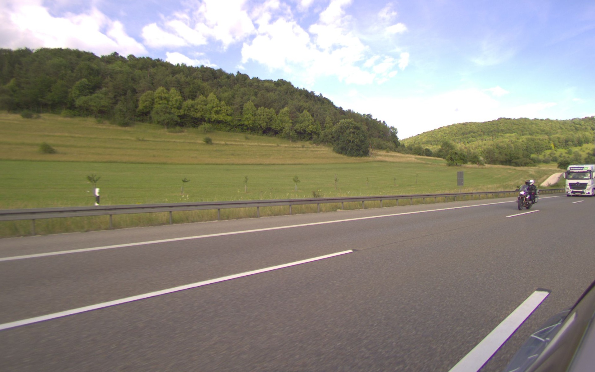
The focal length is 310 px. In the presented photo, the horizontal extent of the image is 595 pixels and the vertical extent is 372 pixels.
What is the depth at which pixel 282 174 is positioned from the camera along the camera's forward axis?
77.4 m

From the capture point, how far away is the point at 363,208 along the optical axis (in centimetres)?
1772

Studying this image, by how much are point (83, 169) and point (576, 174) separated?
3024 inches

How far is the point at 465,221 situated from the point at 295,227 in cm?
668

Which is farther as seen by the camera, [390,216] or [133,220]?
[390,216]

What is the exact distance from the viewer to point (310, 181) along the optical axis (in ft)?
226

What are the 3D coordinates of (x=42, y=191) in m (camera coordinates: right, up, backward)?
(-28.31, -0.99, -34.76)

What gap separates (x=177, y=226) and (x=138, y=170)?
60384 mm

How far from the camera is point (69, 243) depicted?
24.4 feet

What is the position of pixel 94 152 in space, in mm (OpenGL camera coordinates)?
(-51560, 7332, -79526)

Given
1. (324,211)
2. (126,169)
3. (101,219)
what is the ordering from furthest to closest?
(126,169) > (324,211) > (101,219)

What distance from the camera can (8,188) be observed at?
35.2 metres

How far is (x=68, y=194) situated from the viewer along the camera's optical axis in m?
33.6

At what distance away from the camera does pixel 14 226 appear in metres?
9.78

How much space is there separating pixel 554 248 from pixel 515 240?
914 millimetres

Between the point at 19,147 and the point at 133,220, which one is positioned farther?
the point at 19,147

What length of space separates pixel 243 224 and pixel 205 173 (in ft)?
194

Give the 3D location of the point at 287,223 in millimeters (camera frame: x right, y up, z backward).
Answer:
(-225, -1443, -11209)

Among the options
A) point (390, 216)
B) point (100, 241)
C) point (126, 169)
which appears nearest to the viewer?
point (100, 241)

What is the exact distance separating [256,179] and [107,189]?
99.4 feet

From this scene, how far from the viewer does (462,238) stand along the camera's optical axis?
27.0 ft

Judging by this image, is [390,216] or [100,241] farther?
[390,216]

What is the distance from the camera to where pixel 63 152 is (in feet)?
247
